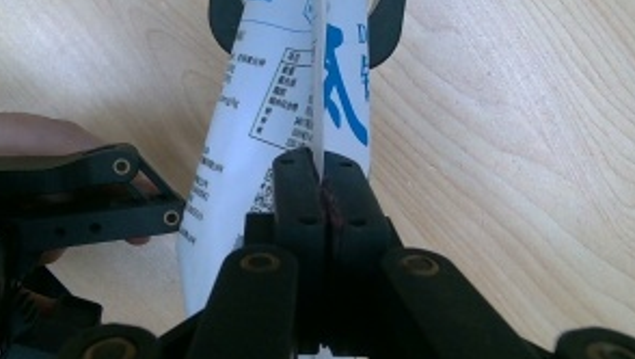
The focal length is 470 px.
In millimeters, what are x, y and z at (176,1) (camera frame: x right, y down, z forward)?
(-77, -97, 247)

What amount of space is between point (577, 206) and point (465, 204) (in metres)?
0.065

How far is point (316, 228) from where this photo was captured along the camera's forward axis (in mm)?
80

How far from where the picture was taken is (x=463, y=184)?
27.7 cm

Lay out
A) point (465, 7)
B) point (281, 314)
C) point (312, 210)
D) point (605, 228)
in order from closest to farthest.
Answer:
point (281, 314), point (312, 210), point (465, 7), point (605, 228)

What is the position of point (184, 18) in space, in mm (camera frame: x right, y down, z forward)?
(-73, -88, 249)

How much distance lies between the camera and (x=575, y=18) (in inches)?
10.47

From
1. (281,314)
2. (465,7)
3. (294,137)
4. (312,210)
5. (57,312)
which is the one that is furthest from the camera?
(465,7)

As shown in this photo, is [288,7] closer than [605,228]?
Yes

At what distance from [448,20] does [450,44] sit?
0.013 m

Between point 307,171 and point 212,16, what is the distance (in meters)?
0.098

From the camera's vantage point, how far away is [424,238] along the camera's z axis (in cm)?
28.1

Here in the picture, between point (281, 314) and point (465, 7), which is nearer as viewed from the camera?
point (281, 314)

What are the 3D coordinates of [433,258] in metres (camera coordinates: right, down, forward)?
(0.018, 0.012, 0.076)

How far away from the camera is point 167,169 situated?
263 millimetres

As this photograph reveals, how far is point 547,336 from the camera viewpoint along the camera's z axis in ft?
0.977

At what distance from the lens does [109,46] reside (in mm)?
249

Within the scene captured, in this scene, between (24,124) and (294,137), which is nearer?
(294,137)

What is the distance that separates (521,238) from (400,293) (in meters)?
0.243

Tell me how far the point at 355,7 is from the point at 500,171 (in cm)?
18.0

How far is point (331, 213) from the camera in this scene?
0.088m

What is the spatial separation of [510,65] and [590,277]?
5.31 inches

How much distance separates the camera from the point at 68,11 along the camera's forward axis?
0.244 metres
